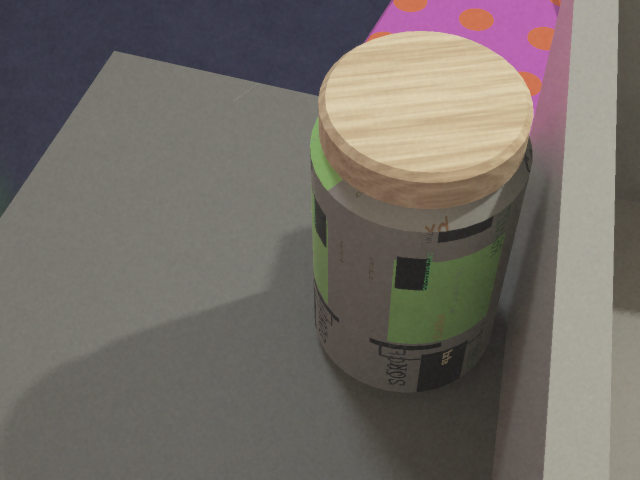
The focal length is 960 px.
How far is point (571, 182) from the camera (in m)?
0.254
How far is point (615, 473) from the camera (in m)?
0.328
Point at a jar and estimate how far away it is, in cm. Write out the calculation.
Pixel: (415, 205)
Edges: (312, 212), (519, 212)
Apparent size = 519 - 312 = 207 px
Actual size: about 6.3 cm
Depth = focal length * actual size / apparent size = 960 * 6.3 / 207 = 29.2 cm
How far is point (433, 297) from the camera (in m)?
0.297
